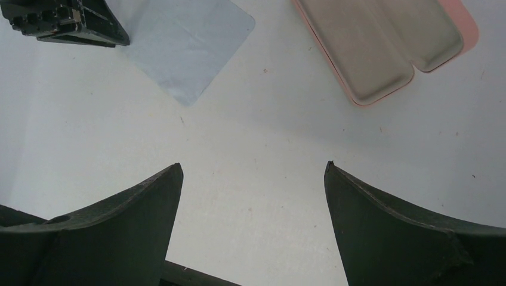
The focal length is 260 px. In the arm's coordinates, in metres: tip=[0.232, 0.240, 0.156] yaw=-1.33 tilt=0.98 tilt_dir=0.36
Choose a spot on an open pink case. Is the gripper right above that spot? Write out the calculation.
Open pink case: pixel (382, 47)
Spot straight below the gripper: (276, 167)
Offset right in the picture ≈ 0.119 m
Offset up in the picture ≈ 0.131 m
Picture right, in the arm's axes = (cos(yaw), sin(yaw)) = (cos(-1.33), sin(-1.33)) = (0.238, -0.971)
Picture up, in the arm's axes = (-sin(yaw), cos(yaw)) = (0.971, 0.238)
Move = offset right × picture right + offset up × picture up = 0.119 × (0.238, -0.971) + 0.131 × (0.971, 0.238) = (0.156, -0.084) m
New position = tip + move = (0.232, 0.240) + (0.156, -0.084) = (0.388, 0.156) m
Distance to move = √(0.156² + (-0.084)²) = 0.177 m
Lined up (within 0.02 m)? 0.177 ≥ 0.02, so no
